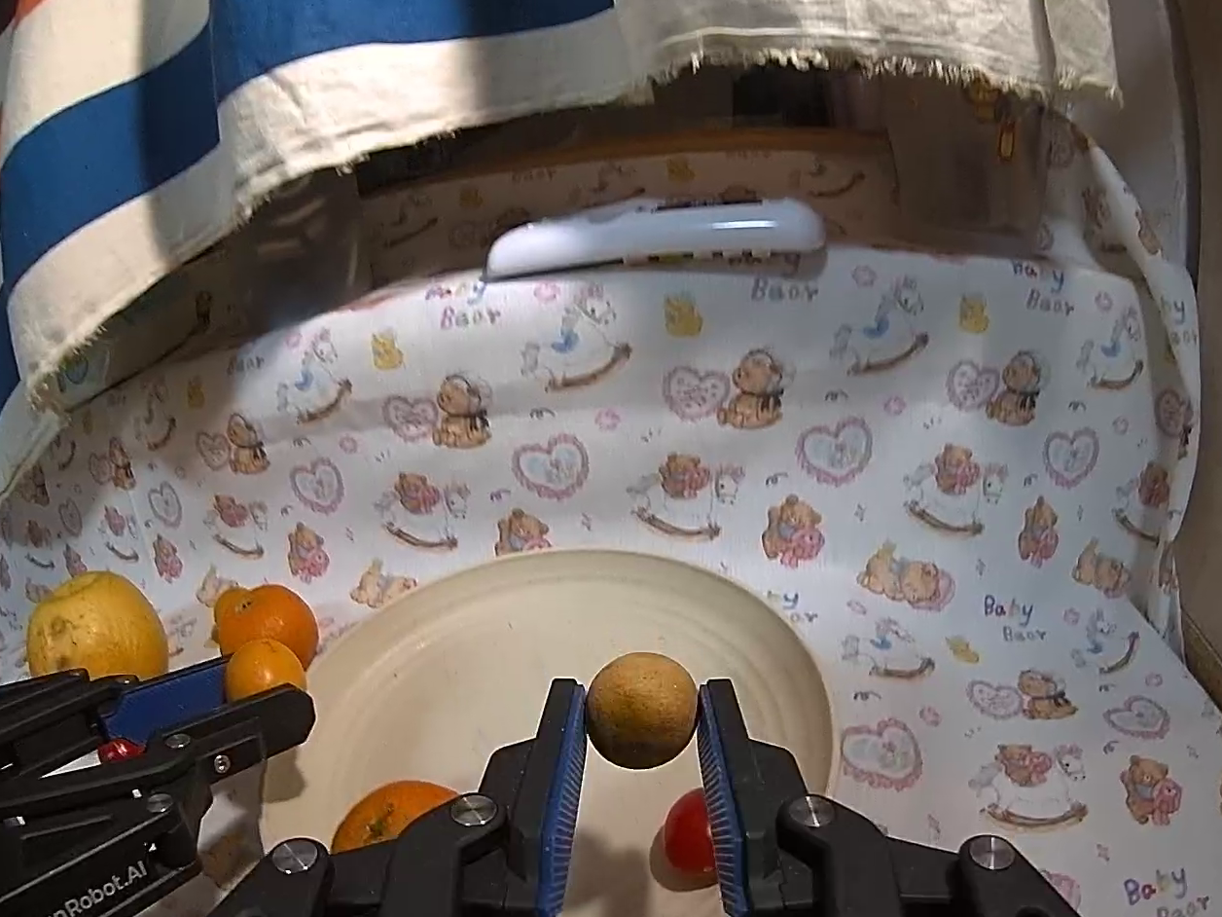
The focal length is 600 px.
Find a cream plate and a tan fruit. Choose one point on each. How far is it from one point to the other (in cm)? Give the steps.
Cream plate: at (444, 678), depth ≈ 23.1 cm
Tan fruit: at (643, 695), depth ≈ 11.1 cm
Gap across the image ≈ 8.5 cm
Depth gap = 23.1 − 11.1 = 12.0 cm
Distance = √(gap across the image² + depth gap²) = √(8.5² + 12.0²) = 14.7 cm
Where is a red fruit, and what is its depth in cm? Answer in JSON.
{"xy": [687, 831], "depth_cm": 14.8}
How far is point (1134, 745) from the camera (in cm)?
17.0
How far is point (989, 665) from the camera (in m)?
0.238
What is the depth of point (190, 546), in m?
0.308
